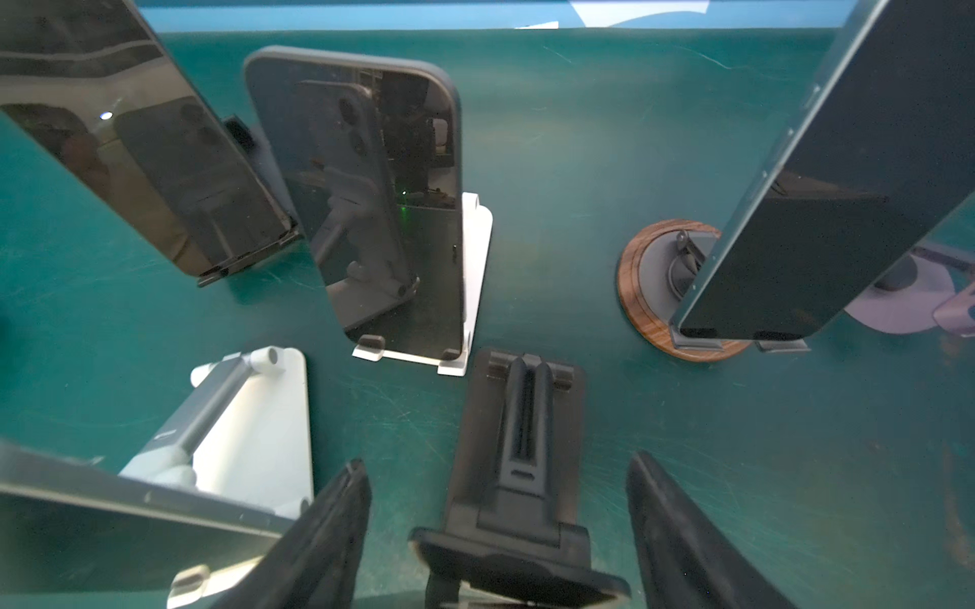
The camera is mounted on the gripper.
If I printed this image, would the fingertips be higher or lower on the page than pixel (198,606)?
Higher.
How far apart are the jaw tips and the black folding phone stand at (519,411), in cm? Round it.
7 centimeters.
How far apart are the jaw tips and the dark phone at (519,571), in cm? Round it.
3 centimeters.
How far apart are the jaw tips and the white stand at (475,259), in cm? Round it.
16 centimeters.
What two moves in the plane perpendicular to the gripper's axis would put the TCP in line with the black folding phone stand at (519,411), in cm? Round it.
2 centimeters to the right, 4 centimeters down.
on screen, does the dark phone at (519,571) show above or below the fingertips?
Below.
